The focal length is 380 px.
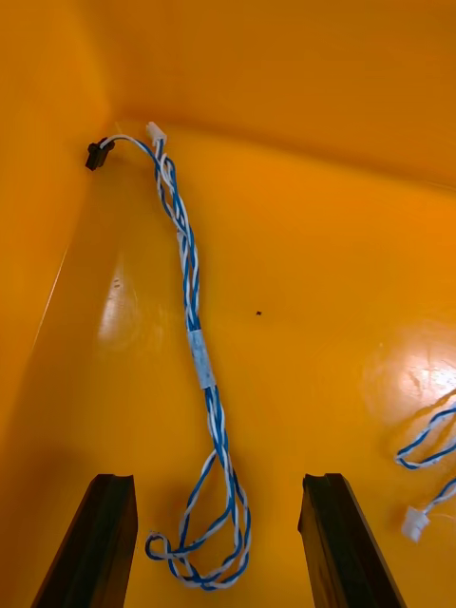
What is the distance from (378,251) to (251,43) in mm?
81

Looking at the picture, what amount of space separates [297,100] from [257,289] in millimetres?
65

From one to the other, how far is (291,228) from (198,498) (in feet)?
0.323

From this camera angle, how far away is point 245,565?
0.383 ft

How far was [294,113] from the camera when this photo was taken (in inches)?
5.13

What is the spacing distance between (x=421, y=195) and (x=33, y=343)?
0.501ft

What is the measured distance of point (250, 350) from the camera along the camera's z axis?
0.427 feet

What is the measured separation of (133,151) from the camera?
0.478 ft

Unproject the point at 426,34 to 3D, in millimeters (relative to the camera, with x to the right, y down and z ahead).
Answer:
(54, -70, 97)

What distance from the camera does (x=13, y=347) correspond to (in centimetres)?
12.2

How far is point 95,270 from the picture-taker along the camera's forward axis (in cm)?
13.6

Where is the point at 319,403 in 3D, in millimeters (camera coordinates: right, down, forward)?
(34, 34, 126)

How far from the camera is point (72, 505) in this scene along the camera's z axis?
12.1cm

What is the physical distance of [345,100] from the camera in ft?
0.394

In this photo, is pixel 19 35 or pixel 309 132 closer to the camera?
pixel 19 35

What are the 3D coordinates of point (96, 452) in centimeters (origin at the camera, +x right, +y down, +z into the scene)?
(-4.1, 4.9, 12.4)

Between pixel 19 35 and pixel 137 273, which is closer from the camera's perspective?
pixel 19 35

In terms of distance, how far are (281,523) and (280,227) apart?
0.101m

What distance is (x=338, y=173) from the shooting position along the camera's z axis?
0.144 meters

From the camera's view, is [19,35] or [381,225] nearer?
[19,35]
